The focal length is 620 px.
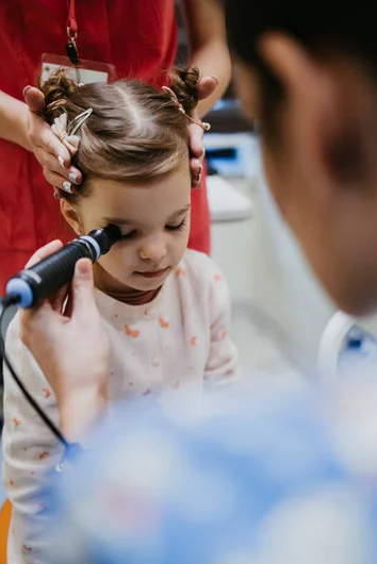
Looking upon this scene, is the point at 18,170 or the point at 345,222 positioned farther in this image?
the point at 18,170

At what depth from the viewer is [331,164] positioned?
13.3 inches

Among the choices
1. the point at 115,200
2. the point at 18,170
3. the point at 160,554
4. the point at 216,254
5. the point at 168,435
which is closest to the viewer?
the point at 160,554

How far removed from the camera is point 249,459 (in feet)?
1.24

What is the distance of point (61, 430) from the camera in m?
0.68

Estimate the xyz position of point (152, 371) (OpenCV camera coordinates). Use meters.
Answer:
(-0.06, 0.14, 0.98)

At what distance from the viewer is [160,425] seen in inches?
16.2

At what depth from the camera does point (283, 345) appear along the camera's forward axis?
236 cm

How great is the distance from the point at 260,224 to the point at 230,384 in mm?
1286

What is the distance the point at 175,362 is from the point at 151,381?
0.19ft

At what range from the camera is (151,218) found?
0.86m

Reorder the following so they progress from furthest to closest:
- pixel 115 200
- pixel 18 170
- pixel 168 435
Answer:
1. pixel 18 170
2. pixel 115 200
3. pixel 168 435

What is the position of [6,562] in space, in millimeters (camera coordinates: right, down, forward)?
(-278, 430, 939)

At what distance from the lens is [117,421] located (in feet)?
1.57

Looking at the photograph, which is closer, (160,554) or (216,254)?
(160,554)

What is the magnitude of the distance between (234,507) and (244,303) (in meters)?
2.18

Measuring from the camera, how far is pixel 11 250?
3.59 feet

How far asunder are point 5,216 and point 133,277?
0.30 m

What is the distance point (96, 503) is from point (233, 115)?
1.71 metres

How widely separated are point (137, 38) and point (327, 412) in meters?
0.74

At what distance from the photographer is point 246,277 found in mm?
2458

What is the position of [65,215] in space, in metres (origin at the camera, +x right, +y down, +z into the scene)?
(-0.19, -0.10, 0.94)

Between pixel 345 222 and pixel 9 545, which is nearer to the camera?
pixel 345 222
